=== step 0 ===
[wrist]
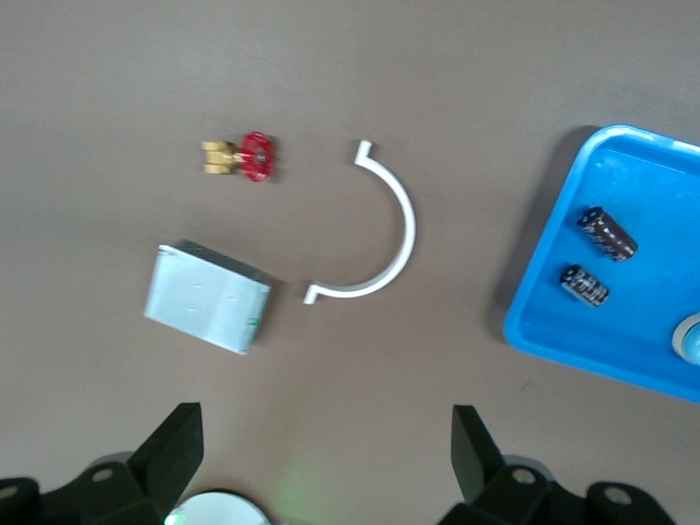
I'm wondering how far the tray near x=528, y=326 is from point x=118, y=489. ~493 millimeters
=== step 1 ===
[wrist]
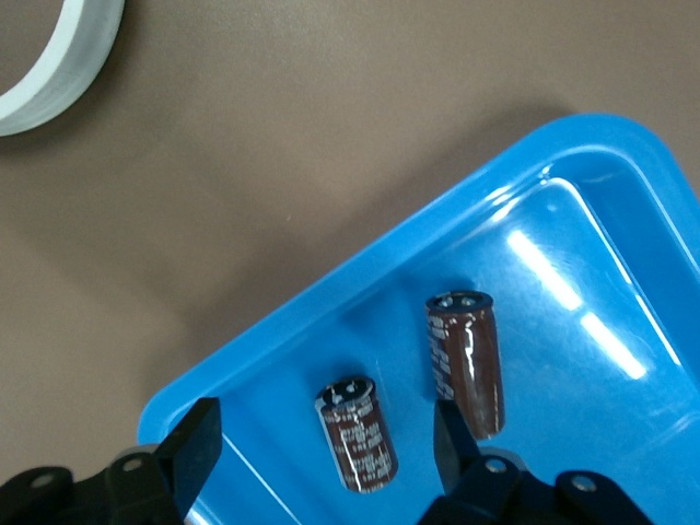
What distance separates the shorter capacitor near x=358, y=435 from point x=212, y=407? It's about 73 millimeters.
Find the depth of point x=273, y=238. That's 202 millimeters.
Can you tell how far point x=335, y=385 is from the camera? It's roughly 208 millimeters from the lens.
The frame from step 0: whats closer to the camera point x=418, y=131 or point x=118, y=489 I'd say point x=118, y=489.
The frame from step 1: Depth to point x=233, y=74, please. I'd estimate 186 millimeters.
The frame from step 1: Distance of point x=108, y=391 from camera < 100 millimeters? Nope.
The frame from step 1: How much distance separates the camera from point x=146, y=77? Close to 188 millimeters.
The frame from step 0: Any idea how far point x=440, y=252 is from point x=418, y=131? ~138 millimeters
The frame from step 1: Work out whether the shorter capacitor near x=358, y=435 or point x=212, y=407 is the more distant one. The farther one is the shorter capacitor near x=358, y=435.
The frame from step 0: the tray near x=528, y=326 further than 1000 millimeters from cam Nope.
